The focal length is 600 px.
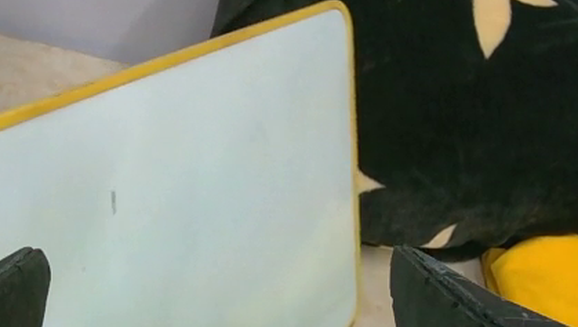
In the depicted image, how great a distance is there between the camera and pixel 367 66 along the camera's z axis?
50.9 cm

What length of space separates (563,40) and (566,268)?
24.6 centimetres

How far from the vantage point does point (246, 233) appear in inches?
14.45

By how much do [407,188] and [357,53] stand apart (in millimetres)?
127

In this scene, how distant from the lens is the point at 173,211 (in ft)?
1.003

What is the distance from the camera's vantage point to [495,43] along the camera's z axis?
0.550 meters

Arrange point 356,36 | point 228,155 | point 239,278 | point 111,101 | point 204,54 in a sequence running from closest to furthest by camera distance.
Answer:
1. point 111,101
2. point 204,54
3. point 228,155
4. point 239,278
5. point 356,36

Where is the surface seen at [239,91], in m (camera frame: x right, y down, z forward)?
(-0.029, -0.041, 0.344)

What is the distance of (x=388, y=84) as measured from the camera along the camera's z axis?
1.681ft

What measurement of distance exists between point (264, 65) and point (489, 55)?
0.263 m

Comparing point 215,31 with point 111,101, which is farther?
point 215,31

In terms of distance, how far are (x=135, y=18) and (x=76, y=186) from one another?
0.451 meters

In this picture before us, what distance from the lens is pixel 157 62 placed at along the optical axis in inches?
11.32

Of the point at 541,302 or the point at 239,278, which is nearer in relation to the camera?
the point at 239,278

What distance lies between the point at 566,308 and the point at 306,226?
0.363 metres

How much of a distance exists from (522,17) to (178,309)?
0.429 metres

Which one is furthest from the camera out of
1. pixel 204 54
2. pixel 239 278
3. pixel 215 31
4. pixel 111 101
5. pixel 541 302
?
pixel 541 302

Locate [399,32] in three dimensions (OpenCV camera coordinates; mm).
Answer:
(90, -109, 517)

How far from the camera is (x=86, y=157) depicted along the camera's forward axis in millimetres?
251

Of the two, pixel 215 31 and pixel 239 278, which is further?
pixel 215 31

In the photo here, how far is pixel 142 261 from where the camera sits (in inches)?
11.45

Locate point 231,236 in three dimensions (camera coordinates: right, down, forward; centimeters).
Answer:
(-3.5, 4.4, 35.4)

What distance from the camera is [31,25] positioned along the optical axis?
2.076 ft
